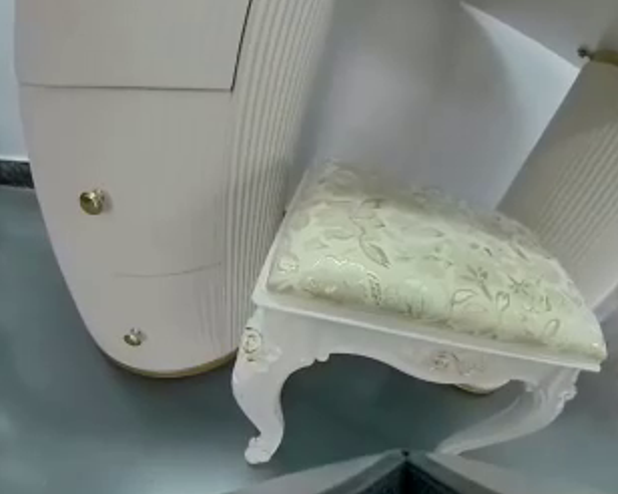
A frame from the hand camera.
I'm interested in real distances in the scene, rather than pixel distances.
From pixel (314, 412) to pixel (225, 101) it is 48.0cm.
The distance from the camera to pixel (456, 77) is 69.6cm.
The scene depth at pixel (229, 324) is 52.9cm.
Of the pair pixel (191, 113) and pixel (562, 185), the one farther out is pixel (562, 185).
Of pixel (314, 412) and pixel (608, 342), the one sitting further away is pixel (608, 342).
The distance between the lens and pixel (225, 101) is 32.0cm.
